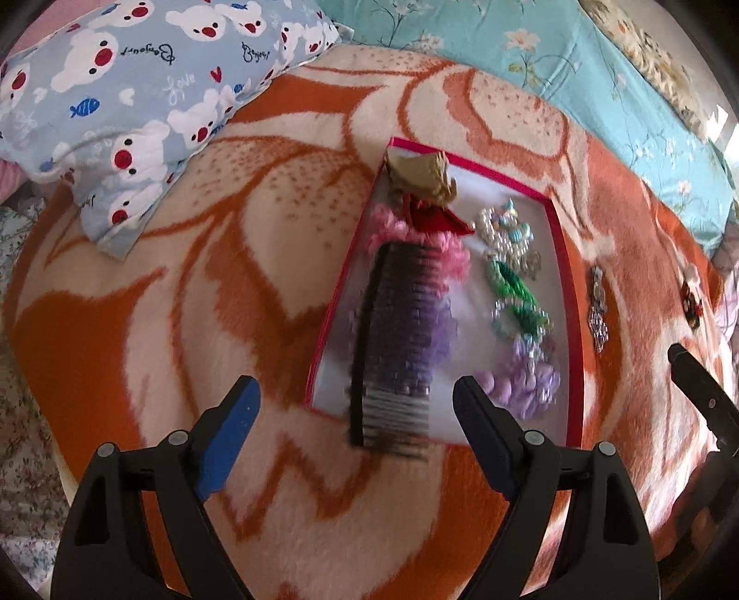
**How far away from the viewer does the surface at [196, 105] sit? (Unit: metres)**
0.21 m or so.

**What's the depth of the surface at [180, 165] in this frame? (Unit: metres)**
Approximately 0.25 m.

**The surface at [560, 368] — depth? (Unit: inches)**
It's roughly 8 in from the lens.

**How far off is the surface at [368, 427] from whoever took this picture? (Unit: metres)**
It's about 0.14 m away.

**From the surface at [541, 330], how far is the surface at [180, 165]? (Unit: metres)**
The distance is about 0.40 m.

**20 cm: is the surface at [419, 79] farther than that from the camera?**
yes

